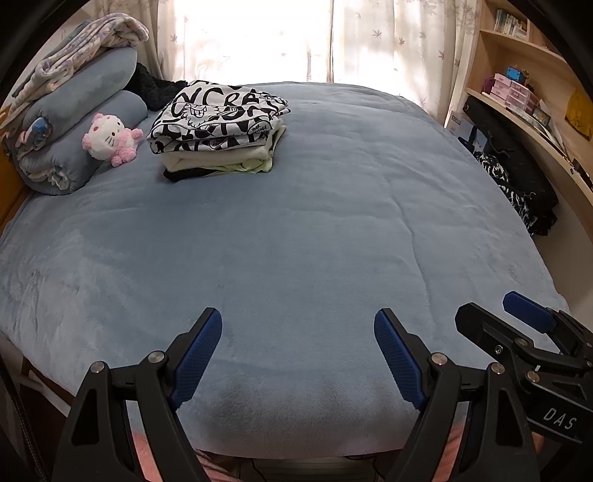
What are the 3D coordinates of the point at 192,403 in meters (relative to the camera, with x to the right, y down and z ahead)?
(-0.121, 0.179, 0.205)

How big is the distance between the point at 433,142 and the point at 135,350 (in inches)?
41.24

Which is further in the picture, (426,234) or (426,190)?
(426,190)

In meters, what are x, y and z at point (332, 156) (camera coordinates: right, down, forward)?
(0.098, -0.247, 0.554)

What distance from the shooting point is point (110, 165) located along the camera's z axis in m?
0.551

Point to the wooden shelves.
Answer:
(526, 67)

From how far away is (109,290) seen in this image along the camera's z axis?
0.958ft

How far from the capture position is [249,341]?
0.267 meters

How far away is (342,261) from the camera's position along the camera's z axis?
1.159 ft

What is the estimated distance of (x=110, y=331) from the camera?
0.250m

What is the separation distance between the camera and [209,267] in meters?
0.338

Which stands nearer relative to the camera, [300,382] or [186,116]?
[300,382]

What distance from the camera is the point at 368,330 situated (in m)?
0.280

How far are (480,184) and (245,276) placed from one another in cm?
76.7

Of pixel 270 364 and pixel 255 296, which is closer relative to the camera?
pixel 270 364

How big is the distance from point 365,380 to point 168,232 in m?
0.403

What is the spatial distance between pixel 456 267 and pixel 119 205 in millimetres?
747

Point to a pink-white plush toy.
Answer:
(109, 139)

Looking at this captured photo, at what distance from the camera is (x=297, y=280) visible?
329mm

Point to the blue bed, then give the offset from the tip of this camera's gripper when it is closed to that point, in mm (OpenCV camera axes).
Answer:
(315, 240), offset (34, -52, 247)
